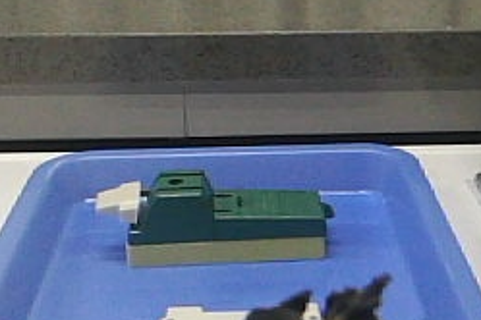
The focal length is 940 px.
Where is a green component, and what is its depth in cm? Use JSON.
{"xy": [182, 211], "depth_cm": 55.9}
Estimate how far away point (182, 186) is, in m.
0.568
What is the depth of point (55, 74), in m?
0.730
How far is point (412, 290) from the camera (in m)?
0.540
